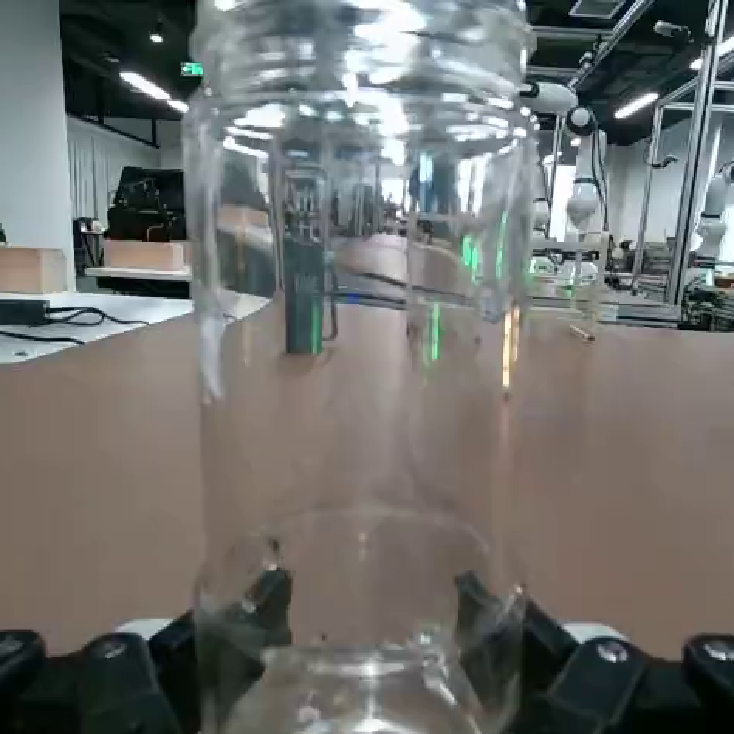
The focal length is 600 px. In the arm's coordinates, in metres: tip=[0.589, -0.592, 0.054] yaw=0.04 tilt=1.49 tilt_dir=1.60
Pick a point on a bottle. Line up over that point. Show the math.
Bottle: at (363, 140)
Going straight down, the gripper lands: below the image
Gap right in the image ≈ -0.002 m
Gap up in the image ≈ -0.055 m (as if seen from straight overhead; perspective puts the point's pixel above the landing spot)
Image right, in the arm's axes = (cos(yaw), sin(yaw)) = (cos(0.04), sin(0.04)) = (0.999, 0.040)
Image up, in the arm's axes = (-sin(yaw), cos(yaw)) = (-0.040, 0.999)
Move = gap right × image right + gap up × image up = -0.002 × (0.999, 0.040) + (-0.055) × (-0.040, 0.999) = (0.000, -0.055) m
Goal = tip + move = (0.589, -0.592) + (0.000, -0.055) = (0.589, -0.647) m
Length of the move = √(0.000² + (-0.055)²) = 0.055 m
Lined up before moving (within 0.02 m)? 0.055 ≥ 0.02, so no
